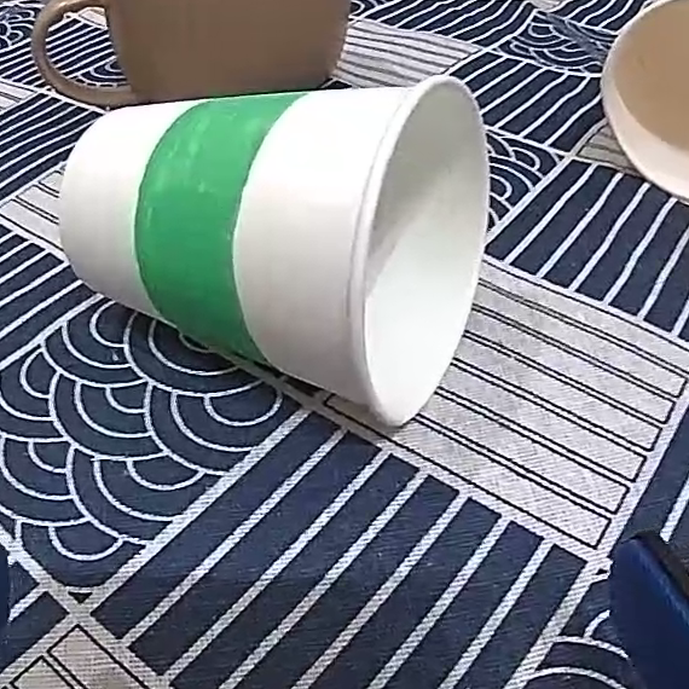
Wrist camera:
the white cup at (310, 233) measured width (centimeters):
6.1
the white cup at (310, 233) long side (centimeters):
10.5
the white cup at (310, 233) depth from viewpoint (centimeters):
13.6
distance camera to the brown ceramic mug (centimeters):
23.6
